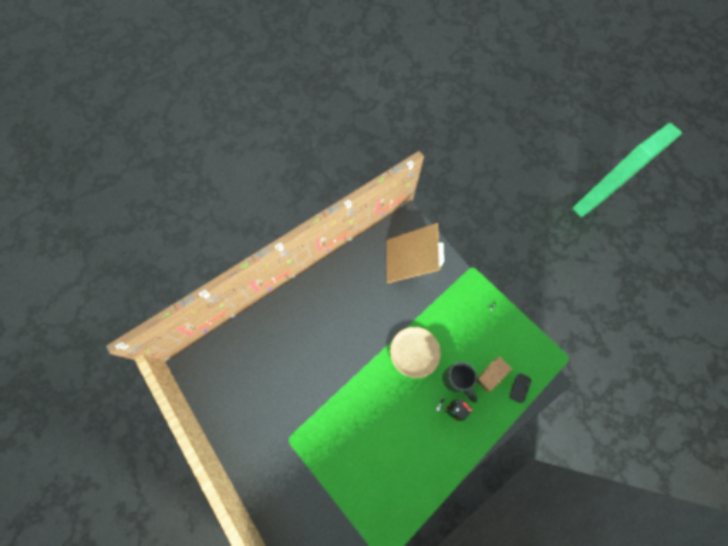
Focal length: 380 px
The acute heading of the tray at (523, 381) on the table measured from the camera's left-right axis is 64 deg.
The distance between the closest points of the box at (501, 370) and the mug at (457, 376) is 0.018 m.
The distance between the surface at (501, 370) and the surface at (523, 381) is 0.074 m.
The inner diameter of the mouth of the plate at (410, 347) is 0.128 m.
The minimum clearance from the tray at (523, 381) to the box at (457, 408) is 0.127 m.
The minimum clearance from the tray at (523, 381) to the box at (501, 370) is 0.023 m.
